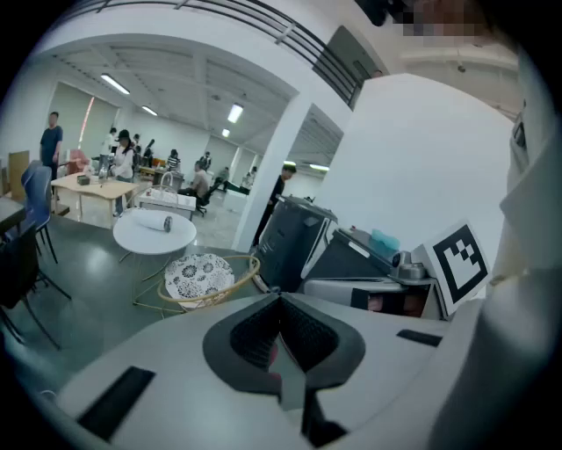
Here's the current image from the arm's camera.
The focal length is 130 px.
Question: Locate a chair and estimate the distance from the camera (metres).
Answer: (201, 278), 0.73 m

Question: The point at (326, 235) is how far from the point at (290, 136), in metres?
Answer: A straight line from the point at (290, 136) to the point at (326, 235) would be 1.35 m long.

